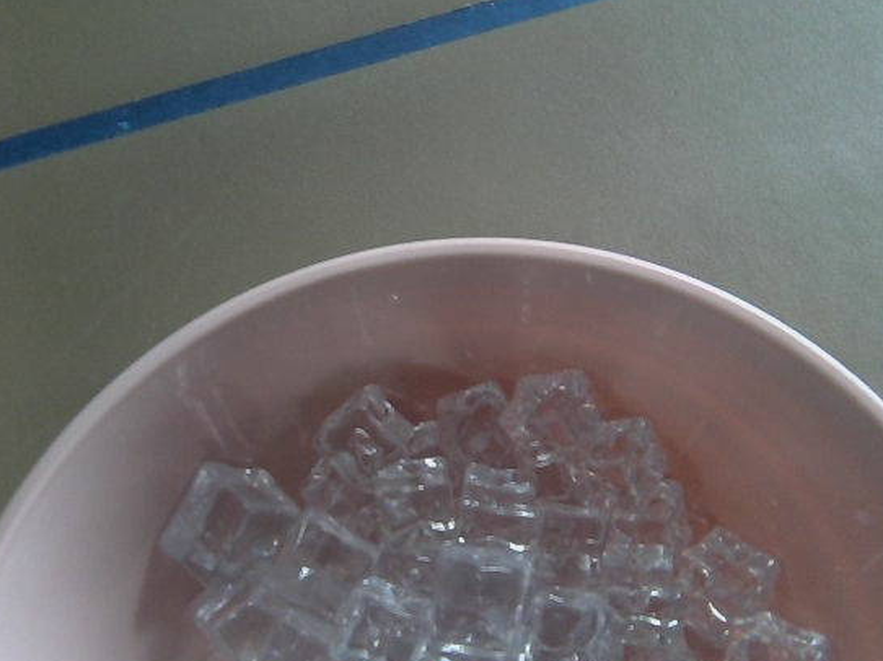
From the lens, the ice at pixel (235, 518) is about 7.6 inches away.
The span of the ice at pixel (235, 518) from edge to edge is 1.1 inches.
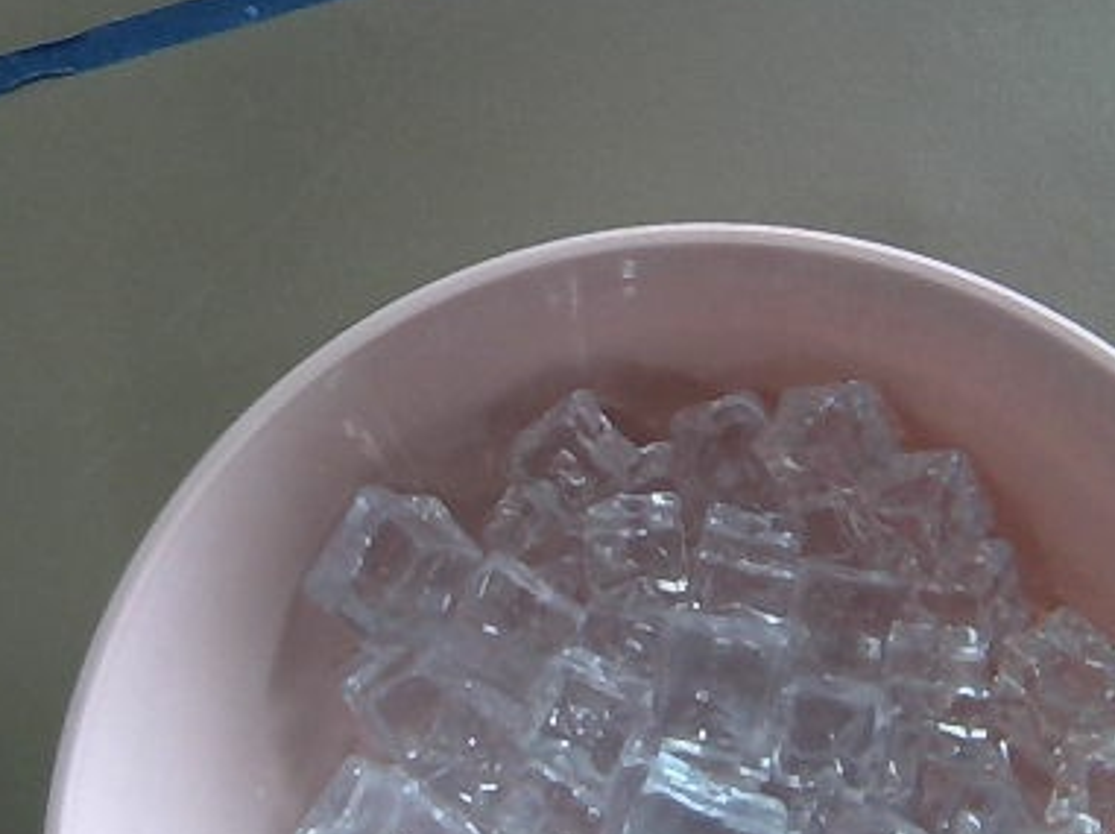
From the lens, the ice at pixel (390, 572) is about 10.3 inches away.
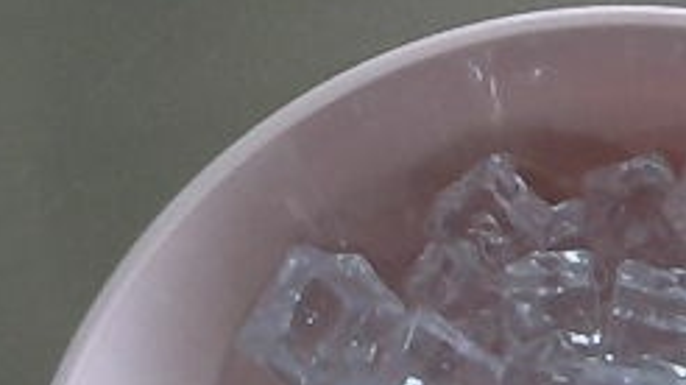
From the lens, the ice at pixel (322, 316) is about 10.4 inches away.
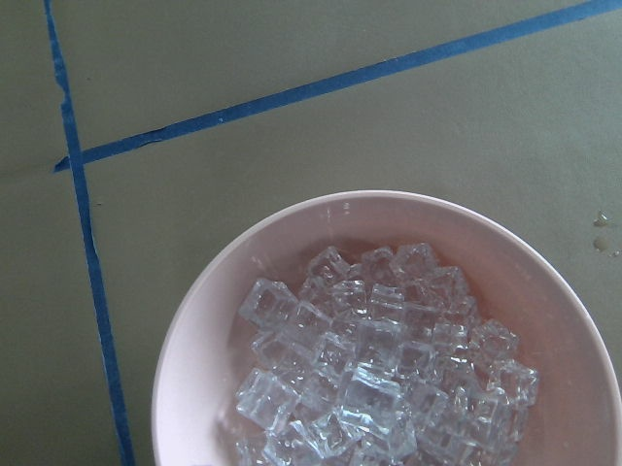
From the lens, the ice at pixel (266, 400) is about 9.7 inches away.
